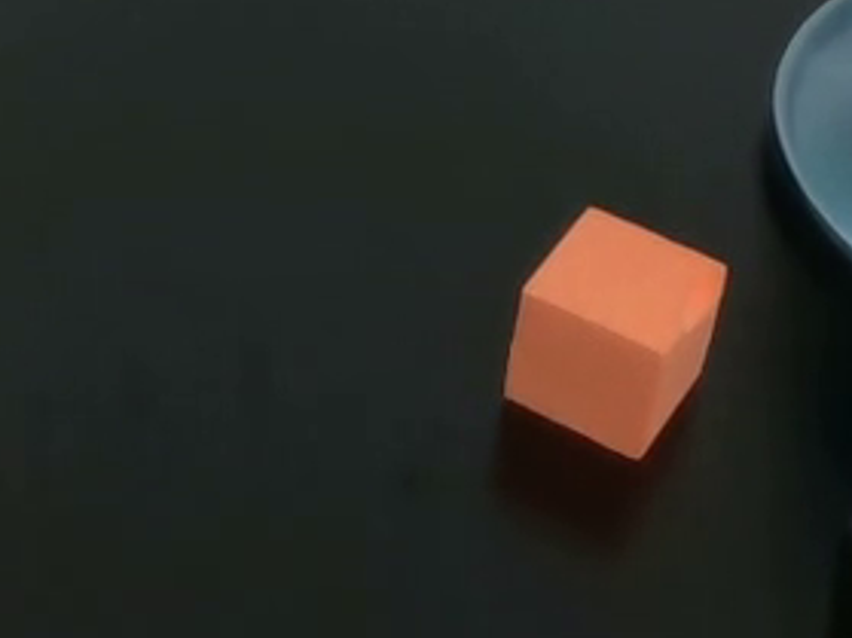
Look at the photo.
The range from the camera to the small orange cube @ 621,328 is 0.424m.
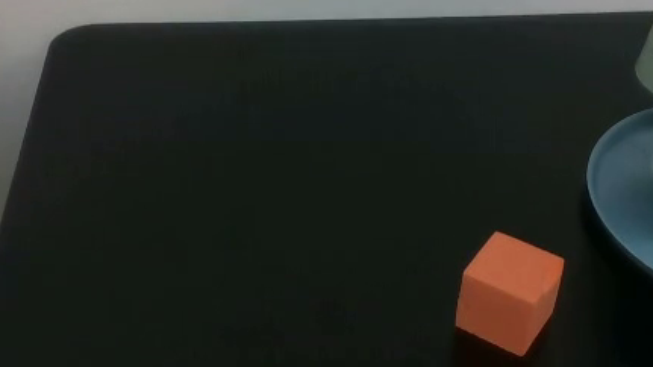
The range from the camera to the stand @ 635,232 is 0.503m.
